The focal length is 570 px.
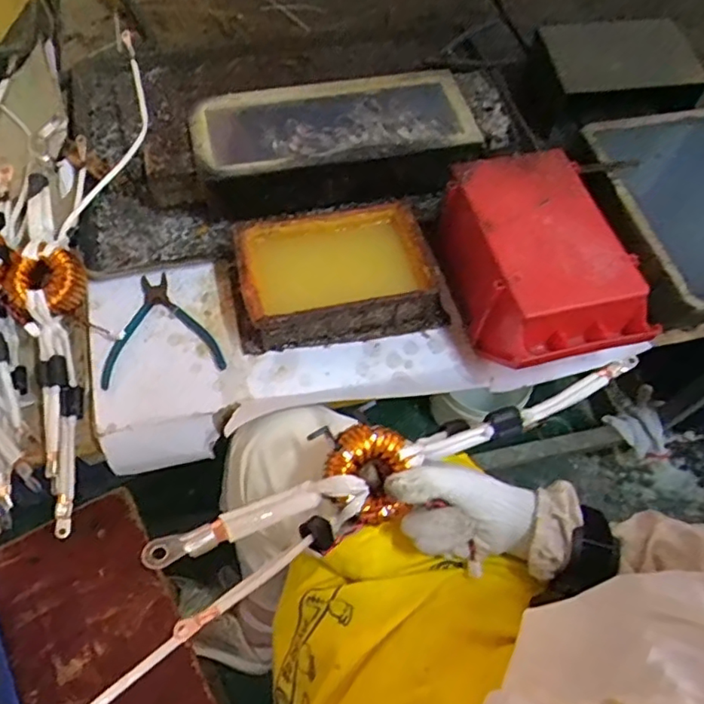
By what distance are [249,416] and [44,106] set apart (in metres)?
0.533

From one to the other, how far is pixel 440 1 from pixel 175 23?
1.547ft

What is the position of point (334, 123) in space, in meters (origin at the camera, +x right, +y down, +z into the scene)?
(-0.022, -0.280, 0.703)

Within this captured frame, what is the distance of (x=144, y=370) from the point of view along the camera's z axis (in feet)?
2.032

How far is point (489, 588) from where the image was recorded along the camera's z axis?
0.478 m

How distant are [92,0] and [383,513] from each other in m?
0.967

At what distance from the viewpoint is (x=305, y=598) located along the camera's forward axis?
515 millimetres

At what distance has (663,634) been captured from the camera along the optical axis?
287 mm

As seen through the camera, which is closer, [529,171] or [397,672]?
[397,672]

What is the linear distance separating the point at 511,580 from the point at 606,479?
1137 mm

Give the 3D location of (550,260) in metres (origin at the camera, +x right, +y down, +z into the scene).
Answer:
(0.203, -0.094, 0.585)

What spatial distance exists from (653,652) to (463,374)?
0.374 meters

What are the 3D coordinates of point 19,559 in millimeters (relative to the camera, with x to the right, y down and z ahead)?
(-367, 229, 631)

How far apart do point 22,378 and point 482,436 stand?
499 mm

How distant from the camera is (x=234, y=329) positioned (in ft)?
2.112

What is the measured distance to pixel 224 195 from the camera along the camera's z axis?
26.47 inches

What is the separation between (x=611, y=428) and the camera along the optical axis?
1370 millimetres

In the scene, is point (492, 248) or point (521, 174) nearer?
point (492, 248)

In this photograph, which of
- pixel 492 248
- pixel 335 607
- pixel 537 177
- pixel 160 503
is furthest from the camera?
pixel 160 503

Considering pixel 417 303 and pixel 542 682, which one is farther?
pixel 417 303

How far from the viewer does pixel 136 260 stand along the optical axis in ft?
2.282

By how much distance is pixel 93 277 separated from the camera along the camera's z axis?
2.149ft

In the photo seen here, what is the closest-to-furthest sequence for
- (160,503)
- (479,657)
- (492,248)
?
(479,657) → (492,248) → (160,503)
